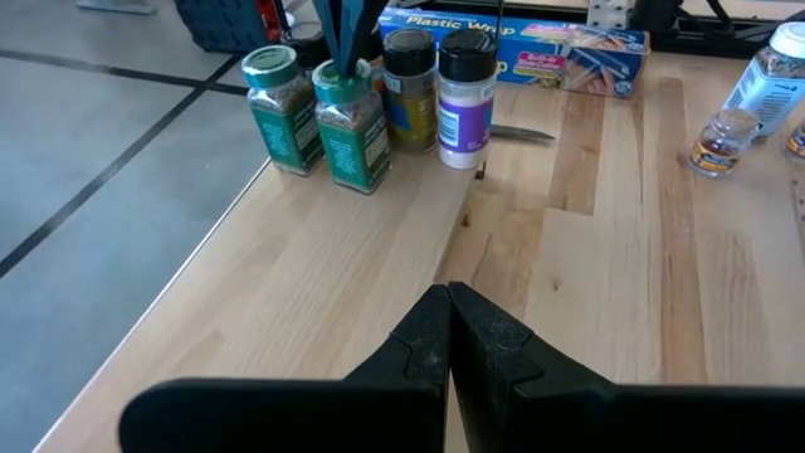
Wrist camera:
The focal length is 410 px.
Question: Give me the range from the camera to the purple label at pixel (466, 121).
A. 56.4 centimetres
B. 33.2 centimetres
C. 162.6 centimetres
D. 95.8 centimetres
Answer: B.

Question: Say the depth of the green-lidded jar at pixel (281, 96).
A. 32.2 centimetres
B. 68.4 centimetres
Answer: A.

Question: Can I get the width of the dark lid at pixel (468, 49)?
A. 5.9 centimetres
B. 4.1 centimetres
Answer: B.

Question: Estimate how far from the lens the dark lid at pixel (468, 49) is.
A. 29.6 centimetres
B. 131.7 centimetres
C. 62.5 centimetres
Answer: A.

